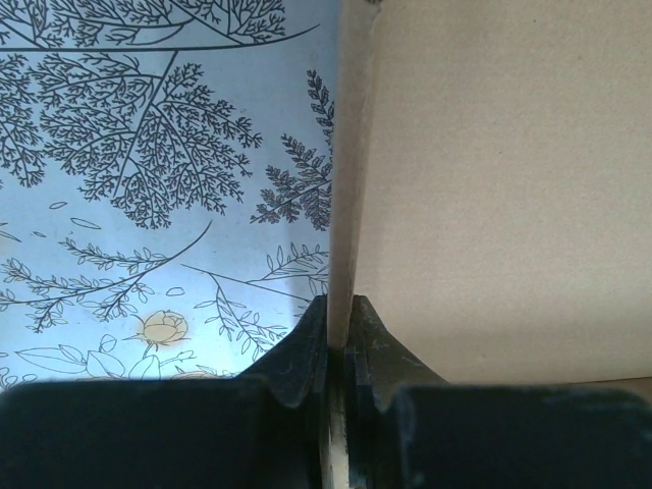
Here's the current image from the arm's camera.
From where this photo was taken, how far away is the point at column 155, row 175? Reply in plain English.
The distance between the lens and the point at column 155, row 175 is 0.143 meters.

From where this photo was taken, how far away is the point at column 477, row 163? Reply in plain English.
The distance between the lens and the point at column 477, row 163 is 0.144 meters.

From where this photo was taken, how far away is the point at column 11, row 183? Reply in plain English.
The distance between the lens and the point at column 11, row 183 is 0.142 meters.

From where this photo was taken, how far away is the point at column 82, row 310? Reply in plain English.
The distance between the lens and the point at column 82, row 310 is 0.171 meters.

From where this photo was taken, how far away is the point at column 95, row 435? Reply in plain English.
The distance between the lens and the point at column 95, row 435 is 0.031 meters.

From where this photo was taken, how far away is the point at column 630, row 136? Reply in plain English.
The distance between the lens and the point at column 630, row 136 is 0.141 meters.

